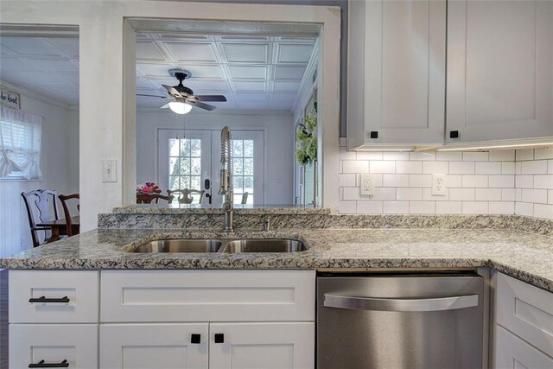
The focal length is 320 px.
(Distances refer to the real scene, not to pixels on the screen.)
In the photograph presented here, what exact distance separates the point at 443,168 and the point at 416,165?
0.47 ft

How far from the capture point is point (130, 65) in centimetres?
170

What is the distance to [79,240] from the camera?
1.34 m

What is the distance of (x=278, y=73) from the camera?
3.59m

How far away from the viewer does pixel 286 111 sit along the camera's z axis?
566cm

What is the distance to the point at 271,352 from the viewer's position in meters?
1.07

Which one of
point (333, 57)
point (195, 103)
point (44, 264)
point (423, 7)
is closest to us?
point (44, 264)

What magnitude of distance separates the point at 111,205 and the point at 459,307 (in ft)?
5.30

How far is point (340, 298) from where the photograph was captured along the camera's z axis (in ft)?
3.44

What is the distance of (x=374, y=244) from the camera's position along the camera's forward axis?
1.31 metres

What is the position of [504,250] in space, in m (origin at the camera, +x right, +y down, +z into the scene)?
(0.87, 0.25, 1.21)

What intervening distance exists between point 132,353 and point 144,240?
19.6 inches

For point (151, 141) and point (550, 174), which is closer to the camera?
point (550, 174)

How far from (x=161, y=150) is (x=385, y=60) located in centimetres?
492

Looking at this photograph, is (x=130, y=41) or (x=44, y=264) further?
(x=130, y=41)

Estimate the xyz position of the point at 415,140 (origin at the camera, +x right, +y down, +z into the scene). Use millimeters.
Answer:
(620, -197, 1410)

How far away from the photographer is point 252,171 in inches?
226

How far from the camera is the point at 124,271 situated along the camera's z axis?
3.44 ft

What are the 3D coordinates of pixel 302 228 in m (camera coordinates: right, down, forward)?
(0.14, 0.23, 1.65)

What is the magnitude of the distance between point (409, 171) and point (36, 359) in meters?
1.75

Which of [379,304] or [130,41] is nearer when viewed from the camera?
[379,304]

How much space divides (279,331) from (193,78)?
350 centimetres

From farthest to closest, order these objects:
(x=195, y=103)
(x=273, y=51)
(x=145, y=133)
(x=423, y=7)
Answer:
(x=145, y=133) → (x=195, y=103) → (x=273, y=51) → (x=423, y=7)
